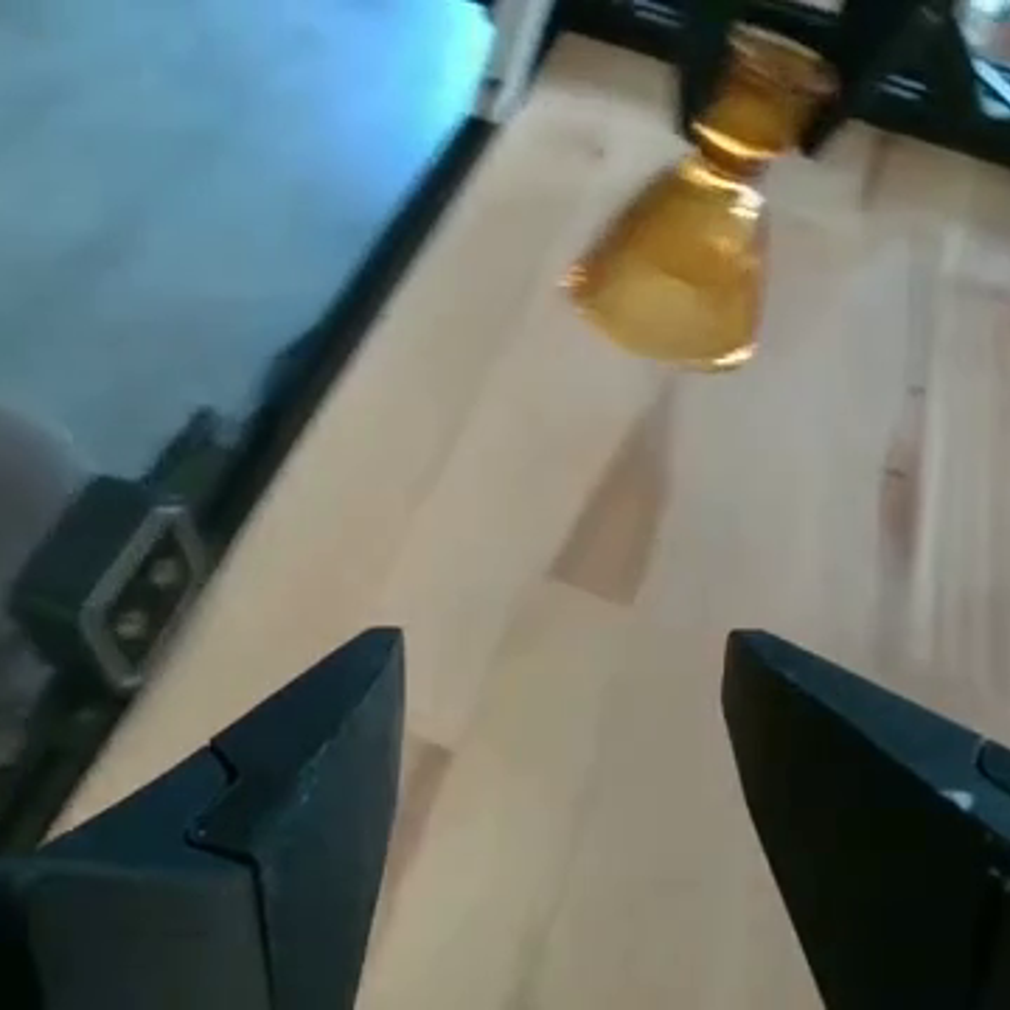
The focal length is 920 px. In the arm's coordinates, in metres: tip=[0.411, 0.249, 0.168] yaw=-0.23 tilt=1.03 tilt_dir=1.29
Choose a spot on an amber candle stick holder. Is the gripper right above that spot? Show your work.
Amber candle stick holder: pixel (666, 279)
Where the gripper would land: (483, 972)
Offset right in the image ~ 0.050 m
Offset up in the image ~ 0.183 m
Image right, in the arm's axes = (cos(yaw), sin(yaw)) = (cos(-0.23), sin(-0.23)) = (0.974, -0.228)
Image up, in the arm's axes = (-sin(yaw), cos(yaw)) = (0.228, 0.974)
Move = offset right * image right + offset up * image up = 0.050 * (0.974, -0.228) + 0.183 * (0.228, 0.974) = (0.090, 0.167) m
Target = tip + move = (0.411, 0.249) + (0.090, 0.167) = (0.501, 0.416) m
Length of the move = sqrt(0.090**2 + 0.167**2) = 0.190 m
Lined up (within 0.02 m)? 0.190 >= 0.02, so no
